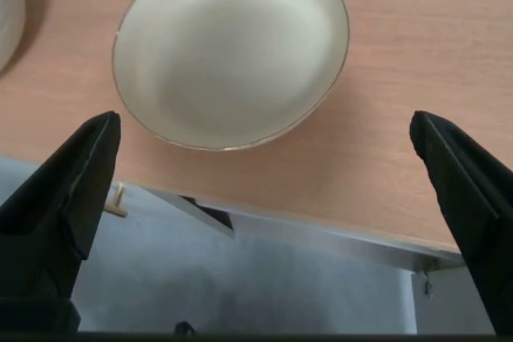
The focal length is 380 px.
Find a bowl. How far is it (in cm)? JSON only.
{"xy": [232, 41], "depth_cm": 23.2}
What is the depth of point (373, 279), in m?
0.86
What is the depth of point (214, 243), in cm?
97.0
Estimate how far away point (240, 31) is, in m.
0.23
